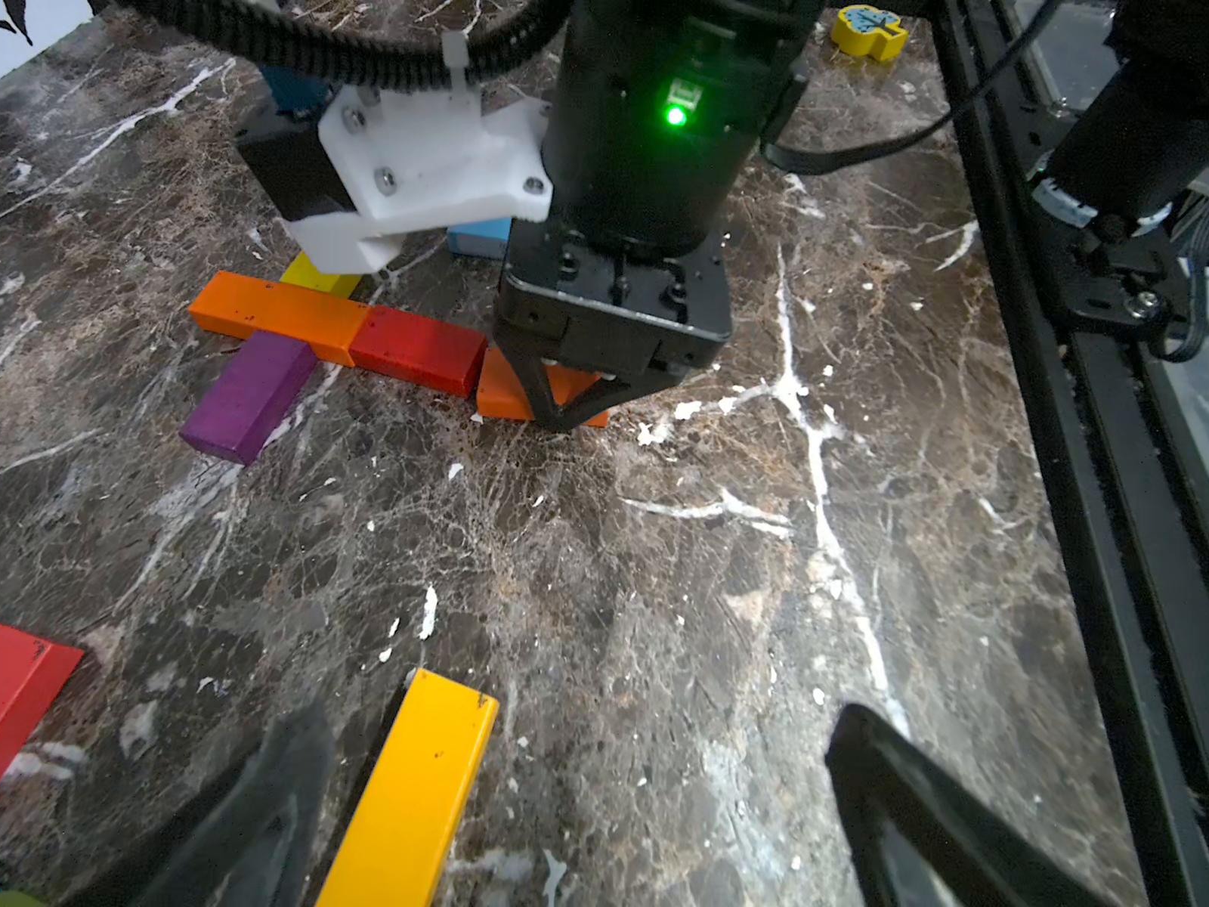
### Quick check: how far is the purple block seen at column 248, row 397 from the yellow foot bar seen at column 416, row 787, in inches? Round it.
7 inches or so.

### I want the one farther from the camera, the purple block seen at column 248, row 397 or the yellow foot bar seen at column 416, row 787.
the purple block

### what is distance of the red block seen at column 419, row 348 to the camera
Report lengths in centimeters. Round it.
Its depth is about 24 centimeters.

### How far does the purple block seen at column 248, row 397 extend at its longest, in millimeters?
I'd put the purple block seen at column 248, row 397 at 61 millimeters.

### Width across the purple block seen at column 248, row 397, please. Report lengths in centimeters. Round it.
Around 3 centimeters, I'd say.

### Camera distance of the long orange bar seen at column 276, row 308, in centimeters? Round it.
Roughly 25 centimeters from the viewpoint.

